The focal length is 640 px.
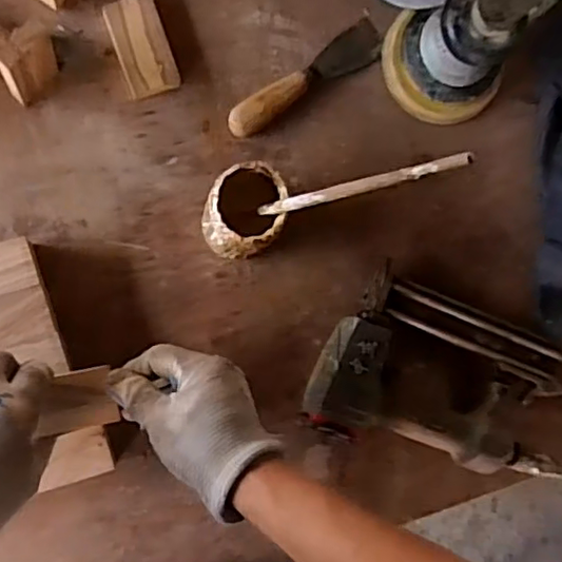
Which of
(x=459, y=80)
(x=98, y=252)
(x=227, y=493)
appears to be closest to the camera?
(x=227, y=493)

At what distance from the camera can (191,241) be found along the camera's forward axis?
0.604 metres

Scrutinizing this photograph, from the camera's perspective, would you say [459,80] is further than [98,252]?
Yes

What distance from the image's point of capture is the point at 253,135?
2.039 feet

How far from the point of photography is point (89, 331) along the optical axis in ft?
1.883

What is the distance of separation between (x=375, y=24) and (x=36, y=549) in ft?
1.940

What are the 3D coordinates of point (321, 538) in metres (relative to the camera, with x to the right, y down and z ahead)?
(0.024, 0.165, 0.390)

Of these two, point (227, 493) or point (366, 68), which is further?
point (366, 68)

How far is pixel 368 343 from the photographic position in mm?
578

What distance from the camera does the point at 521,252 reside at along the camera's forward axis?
663mm

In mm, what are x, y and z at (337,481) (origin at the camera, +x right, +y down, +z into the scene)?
(52, 198, 606)

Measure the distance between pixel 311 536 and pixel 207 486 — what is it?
0.077 meters

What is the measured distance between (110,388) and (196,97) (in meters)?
0.292

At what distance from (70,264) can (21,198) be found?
7.3cm

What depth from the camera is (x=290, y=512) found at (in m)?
0.397

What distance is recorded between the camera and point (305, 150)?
0.634 m

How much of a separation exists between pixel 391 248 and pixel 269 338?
0.469 ft

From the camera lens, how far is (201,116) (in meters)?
0.616

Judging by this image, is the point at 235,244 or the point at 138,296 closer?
the point at 235,244

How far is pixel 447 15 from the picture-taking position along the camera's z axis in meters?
0.597

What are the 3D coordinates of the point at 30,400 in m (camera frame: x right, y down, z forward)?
(-0.174, 0.083, 0.410)

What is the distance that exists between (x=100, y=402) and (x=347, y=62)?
391 mm

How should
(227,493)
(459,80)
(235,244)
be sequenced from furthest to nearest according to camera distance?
(459,80)
(235,244)
(227,493)
